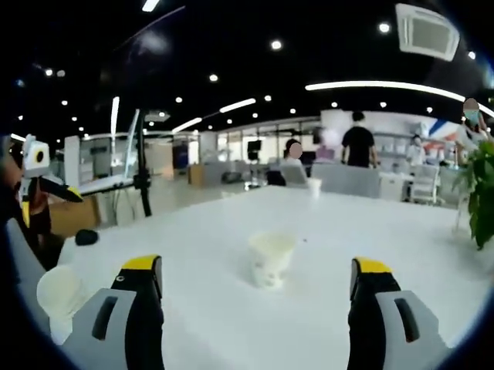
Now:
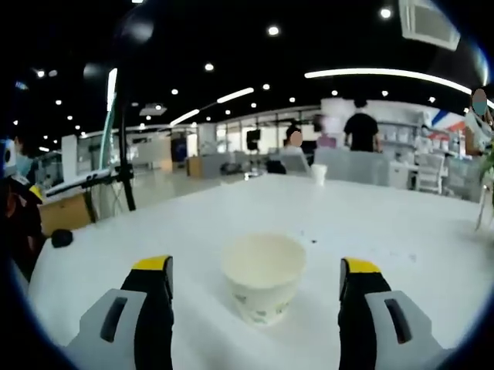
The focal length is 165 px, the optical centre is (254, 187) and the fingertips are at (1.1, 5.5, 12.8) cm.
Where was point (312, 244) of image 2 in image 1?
[311, 248]
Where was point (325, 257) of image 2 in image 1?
[323, 260]
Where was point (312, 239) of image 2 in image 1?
[310, 243]
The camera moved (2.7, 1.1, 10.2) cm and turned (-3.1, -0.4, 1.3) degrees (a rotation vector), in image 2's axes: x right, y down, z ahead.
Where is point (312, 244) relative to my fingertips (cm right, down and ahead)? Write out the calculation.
Same point in image 1: (311, 248)
Lens distortion: small
Without the rotation = (311, 248) rotated by (3.1, 0.4, -1.3) degrees = (313, 237)
Disparity in y = 237 − 244 = -7 px, too small to triangulate
Estimated depth ≈ 29.5 cm
Right of the camera ≈ 11.5 cm
Down from the camera ≈ 11.3 cm
Offset = (right, down, depth) − fingertips = (11.5, 11.3, 29.5) − (1.1, 5.5, 12.8) = (10.4, 5.8, 16.7) cm
Between the fingers? no
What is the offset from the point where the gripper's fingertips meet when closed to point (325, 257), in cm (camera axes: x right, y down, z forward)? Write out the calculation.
Same point in image 1: (323, 260)
Lens distortion: too large to triangulate
Estimated depth ≈ 25.0 cm
Right of the camera ≈ 12.4 cm
Down from the camera ≈ 12.2 cm
Offset = (right, down, depth) − fingertips = (12.4, 12.2, 25.0) − (1.1, 5.5, 12.8) = (11.3, 6.7, 12.2) cm
Between the fingers? no
